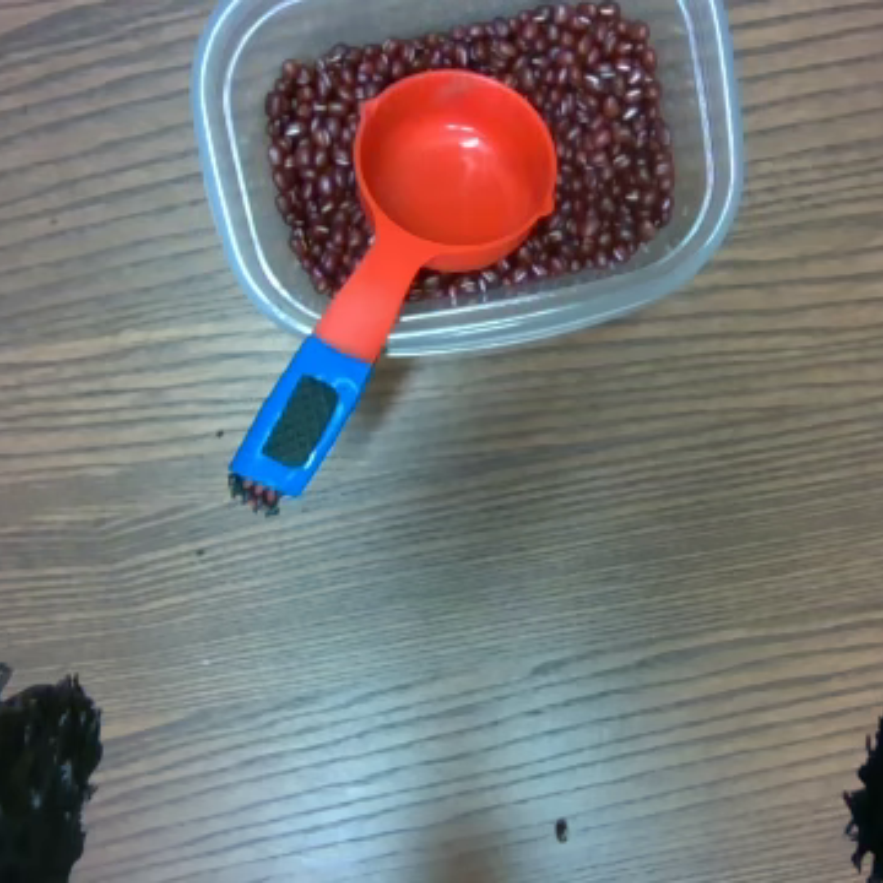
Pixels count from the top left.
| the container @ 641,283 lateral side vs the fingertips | right |
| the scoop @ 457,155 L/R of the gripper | left |
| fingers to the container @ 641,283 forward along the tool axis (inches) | 6.7 |
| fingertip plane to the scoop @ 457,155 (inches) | 8.5 |
